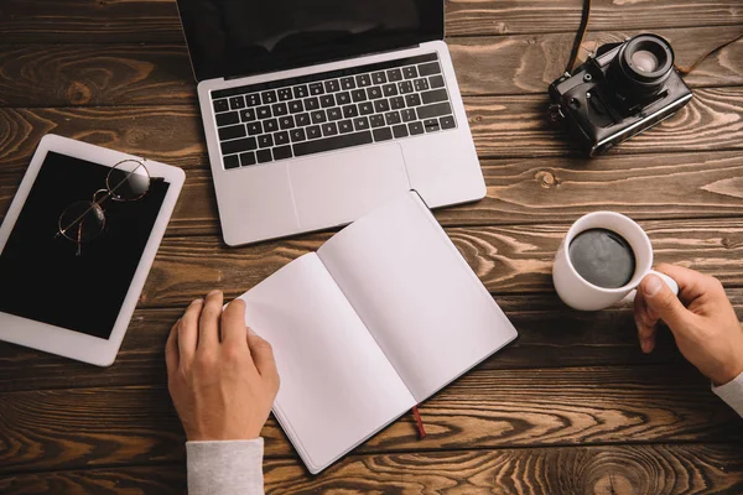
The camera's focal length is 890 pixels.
1. Quick one: depth of the black camera located at <619, 93>?
Somewhere near 39.7 inches.
2. From this vantage point, how far off is the point at <98, 31>?
43.1 inches, roughly.
3. For the log: distance between the laptop keyboard located at <331, 110> and the open notebook located at <372, 328>?
approx 10.3 inches
